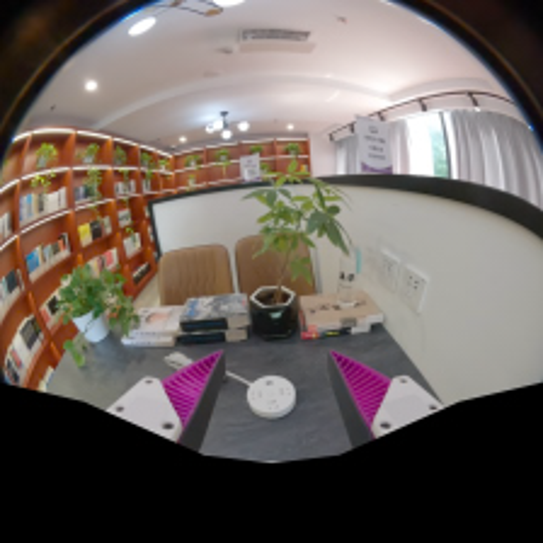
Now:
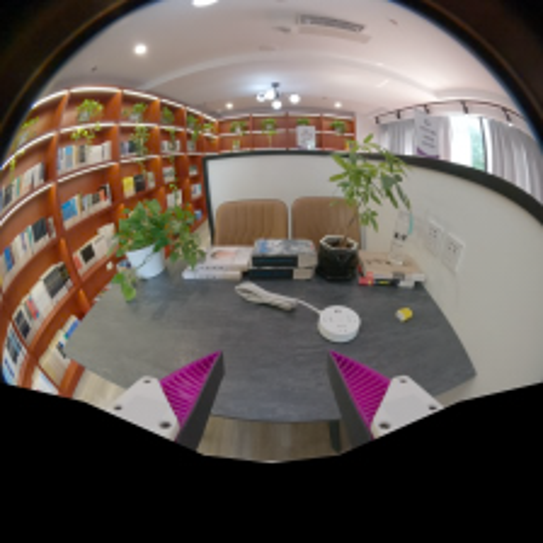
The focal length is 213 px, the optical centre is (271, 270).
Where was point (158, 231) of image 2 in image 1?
[93, 299]
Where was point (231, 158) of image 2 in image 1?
[177, 200]
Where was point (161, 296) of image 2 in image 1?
[104, 364]
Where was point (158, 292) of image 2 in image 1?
[102, 359]
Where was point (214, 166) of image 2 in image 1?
[160, 210]
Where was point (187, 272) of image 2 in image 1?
[125, 338]
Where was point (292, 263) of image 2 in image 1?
[221, 325]
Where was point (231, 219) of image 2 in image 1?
[174, 270]
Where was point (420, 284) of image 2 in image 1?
[379, 326]
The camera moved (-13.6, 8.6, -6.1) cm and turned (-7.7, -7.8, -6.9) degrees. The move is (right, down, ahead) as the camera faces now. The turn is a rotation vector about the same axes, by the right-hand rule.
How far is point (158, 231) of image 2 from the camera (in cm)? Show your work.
Same point in image 1: (93, 299)
Lens distortion: too large to triangulate
Estimated depth ≈ 65.2 cm
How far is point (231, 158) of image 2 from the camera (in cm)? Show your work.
Same point in image 1: (177, 200)
Lens distortion: too large to triangulate
Estimated depth ≈ 149.9 cm
